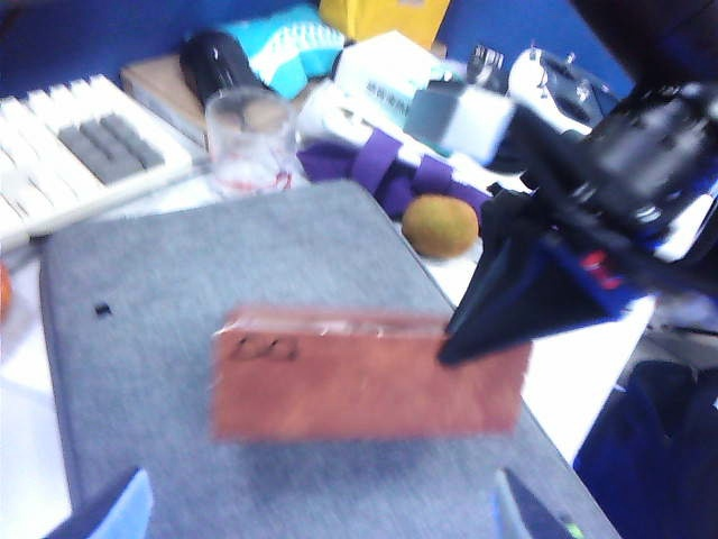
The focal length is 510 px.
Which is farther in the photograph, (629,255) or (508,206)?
(508,206)

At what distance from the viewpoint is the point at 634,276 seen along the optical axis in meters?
0.205

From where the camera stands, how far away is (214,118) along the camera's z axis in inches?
17.69

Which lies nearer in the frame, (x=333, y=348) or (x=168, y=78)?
(x=333, y=348)

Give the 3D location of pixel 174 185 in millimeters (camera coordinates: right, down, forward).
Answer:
(-177, -77, 465)

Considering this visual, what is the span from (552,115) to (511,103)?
374mm

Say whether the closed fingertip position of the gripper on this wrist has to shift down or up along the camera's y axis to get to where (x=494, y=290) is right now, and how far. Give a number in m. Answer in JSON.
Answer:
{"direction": "up", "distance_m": 0.029}

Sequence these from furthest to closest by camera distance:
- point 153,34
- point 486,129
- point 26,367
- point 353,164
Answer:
1. point 153,34
2. point 353,164
3. point 26,367
4. point 486,129

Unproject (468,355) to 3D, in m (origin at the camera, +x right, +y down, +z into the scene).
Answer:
(0.048, 0.040, 0.244)

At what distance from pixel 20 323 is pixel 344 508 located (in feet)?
0.846

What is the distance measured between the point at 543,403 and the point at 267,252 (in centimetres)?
24.2

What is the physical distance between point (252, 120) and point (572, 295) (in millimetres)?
353

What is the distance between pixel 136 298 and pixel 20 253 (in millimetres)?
111

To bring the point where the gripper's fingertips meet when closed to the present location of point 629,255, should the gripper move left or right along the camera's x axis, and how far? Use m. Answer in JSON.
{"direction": "right", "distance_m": 0.112}

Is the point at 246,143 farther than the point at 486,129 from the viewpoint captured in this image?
Yes

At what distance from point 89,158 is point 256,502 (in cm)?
31.8

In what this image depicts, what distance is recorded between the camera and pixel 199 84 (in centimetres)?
53.1

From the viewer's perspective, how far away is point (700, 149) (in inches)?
8.43

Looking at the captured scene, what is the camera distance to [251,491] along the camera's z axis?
0.931 feet

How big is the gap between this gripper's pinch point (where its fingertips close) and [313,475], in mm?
216

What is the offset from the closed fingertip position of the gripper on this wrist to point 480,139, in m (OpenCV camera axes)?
(0.052, -0.088, 0.098)

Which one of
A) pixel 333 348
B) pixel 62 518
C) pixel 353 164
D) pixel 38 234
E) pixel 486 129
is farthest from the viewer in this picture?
pixel 353 164

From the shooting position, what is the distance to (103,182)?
0.422m

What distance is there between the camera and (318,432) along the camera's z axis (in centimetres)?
25.3

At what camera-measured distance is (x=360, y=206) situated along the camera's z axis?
0.460 metres

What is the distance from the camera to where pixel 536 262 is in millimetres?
225

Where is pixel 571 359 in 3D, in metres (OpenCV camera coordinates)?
(0.168, 0.074, 0.424)
